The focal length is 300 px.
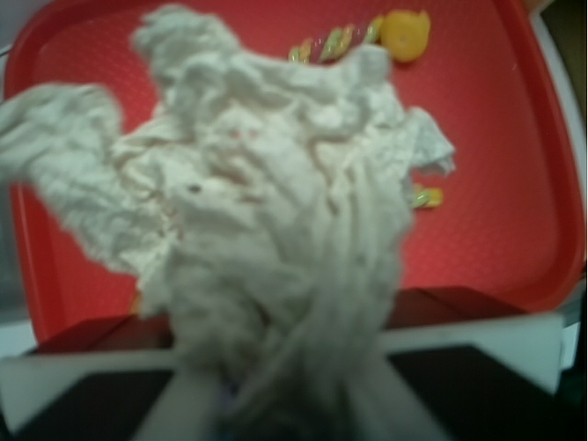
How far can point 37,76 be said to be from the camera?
0.209 metres

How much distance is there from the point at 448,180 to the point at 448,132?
3.5cm

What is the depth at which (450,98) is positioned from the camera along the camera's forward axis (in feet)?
0.699

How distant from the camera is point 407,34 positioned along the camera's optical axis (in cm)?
18.6

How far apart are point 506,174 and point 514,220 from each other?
0.115 ft

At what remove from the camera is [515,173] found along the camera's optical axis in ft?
0.698

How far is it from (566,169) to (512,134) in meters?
0.046

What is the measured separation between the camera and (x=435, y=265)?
213 mm

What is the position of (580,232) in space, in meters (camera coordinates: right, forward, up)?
(0.219, 0.198, -0.006)

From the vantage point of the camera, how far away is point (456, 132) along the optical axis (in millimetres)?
213

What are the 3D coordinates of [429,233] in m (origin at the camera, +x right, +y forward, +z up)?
(0.107, 0.213, -0.006)

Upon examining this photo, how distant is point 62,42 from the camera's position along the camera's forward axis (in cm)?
21.0

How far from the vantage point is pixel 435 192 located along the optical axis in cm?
20.6

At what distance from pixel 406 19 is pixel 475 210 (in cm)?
13.8

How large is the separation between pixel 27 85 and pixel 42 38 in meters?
0.039

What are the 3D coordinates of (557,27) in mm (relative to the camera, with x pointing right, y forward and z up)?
(239, 220, 170)

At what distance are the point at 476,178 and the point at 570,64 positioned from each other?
0.145 m

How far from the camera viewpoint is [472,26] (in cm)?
21.3
